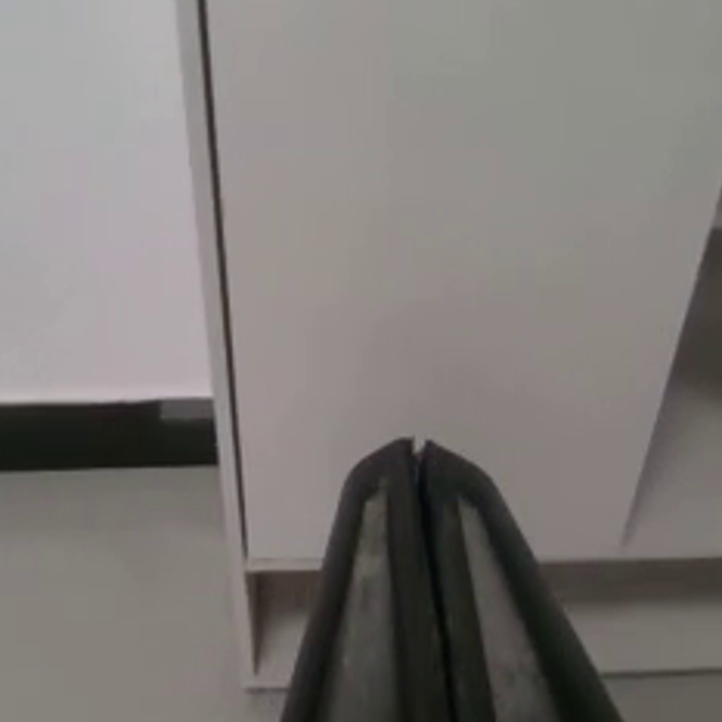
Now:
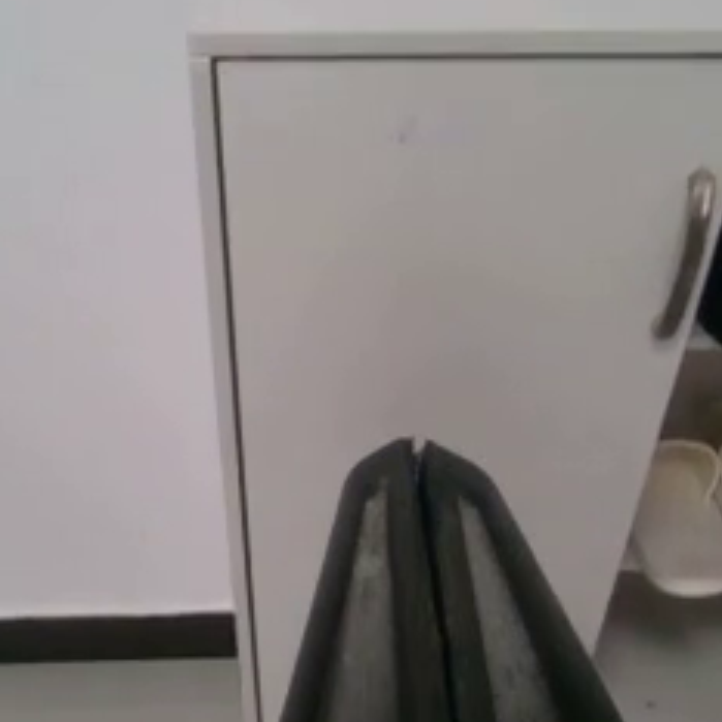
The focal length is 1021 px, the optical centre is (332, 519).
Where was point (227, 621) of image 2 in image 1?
[205, 412]
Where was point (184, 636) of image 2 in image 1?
[155, 436]
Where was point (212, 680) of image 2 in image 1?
[188, 494]
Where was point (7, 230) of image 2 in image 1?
out of view
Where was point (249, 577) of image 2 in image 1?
[210, 120]
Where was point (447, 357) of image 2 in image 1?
out of view
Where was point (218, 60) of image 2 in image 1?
out of view
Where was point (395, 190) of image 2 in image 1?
out of view
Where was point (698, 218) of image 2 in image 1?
out of view
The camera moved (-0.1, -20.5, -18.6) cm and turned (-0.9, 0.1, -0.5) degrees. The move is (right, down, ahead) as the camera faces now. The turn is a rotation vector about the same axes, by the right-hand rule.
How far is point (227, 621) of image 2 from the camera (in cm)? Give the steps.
Match in image 1: (205, 412)
Lens distortion: small
Corrected for the turn = (205, 412) rotated by (0.9, -0.1, 0.5) degrees = (204, 395)
Disparity in y = 395 − 621 = -226 px
Pixels from centre = 395 − 519 = -124 px
Depth = (focal length × move down − pixels from centre × move ahead) / disparity = (1021 × (-20.5) − (-124) × (-18.6)) / (-226) = (-20930.5 − 2306.4) / (-226) = -23236.9 / (-226) = 102.8 cm
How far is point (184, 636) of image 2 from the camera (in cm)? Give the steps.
Match in image 1: (155, 436)
Lens distortion: small
Corrected for the turn = (155, 436) rotated by (0.9, -0.1, 0.5) degrees = (154, 418)
Disparity in y = 418 − 636 = -218 px
Pixels from centre = 418 − 519 = -101 px
Depth = (focal length × move down − pixels from centre × move ahead) / disparity = (1021 × (-20.5) − (-101) × (-18.6)) / (-218) = (-20930.5 − 1878.6) / (-218) = -22809.1 / (-218) = 104.6 cm
